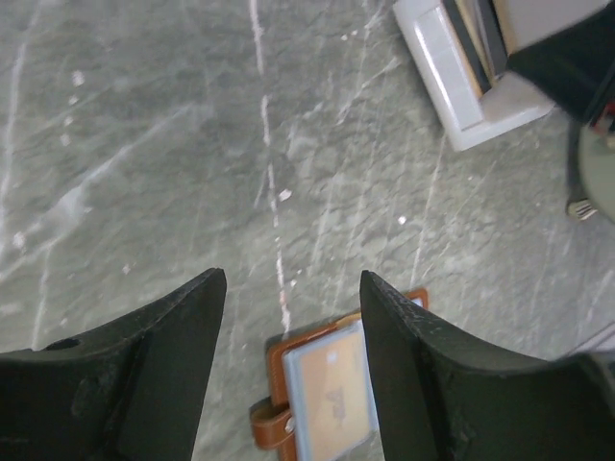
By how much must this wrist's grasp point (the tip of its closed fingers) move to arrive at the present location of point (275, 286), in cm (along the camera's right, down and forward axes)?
(-2.2, 1.7, 10.2)

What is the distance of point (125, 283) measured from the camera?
0.661ft

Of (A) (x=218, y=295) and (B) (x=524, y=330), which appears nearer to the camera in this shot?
(A) (x=218, y=295)

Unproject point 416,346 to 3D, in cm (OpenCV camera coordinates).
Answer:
(2.3, 2.4, 7.9)

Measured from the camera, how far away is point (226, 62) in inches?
8.72

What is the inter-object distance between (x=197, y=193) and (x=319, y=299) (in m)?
0.115

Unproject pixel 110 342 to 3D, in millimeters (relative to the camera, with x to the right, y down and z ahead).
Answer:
(-40, 22, 77)

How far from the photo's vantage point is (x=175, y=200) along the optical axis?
0.212 m

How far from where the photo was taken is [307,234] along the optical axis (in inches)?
10.34

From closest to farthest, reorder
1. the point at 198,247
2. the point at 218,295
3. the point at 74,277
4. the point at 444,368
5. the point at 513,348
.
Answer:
1. the point at 444,368
2. the point at 218,295
3. the point at 74,277
4. the point at 198,247
5. the point at 513,348

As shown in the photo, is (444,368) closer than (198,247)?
Yes

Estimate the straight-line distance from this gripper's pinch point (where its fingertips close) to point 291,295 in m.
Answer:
0.113

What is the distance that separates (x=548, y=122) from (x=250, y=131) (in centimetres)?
37.4

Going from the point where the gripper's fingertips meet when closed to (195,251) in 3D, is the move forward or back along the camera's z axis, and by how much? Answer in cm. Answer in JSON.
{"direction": "forward", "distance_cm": 7.2}

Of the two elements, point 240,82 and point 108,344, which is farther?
point 240,82

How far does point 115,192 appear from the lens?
19.5 centimetres

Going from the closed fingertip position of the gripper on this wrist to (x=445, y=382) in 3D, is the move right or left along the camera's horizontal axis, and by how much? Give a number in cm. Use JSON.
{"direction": "right", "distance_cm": 2.0}

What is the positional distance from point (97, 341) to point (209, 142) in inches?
6.41

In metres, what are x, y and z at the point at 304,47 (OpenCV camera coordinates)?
(-0.002, -0.123, 0.249)

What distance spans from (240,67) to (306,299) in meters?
0.157

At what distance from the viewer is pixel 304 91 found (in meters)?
0.251

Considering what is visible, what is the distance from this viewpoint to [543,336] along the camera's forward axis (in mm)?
462

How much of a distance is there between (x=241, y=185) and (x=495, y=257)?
0.290m

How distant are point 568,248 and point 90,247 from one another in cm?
53.4

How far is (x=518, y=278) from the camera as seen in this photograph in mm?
419

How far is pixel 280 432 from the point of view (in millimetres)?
246

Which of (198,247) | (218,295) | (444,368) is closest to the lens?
(444,368)
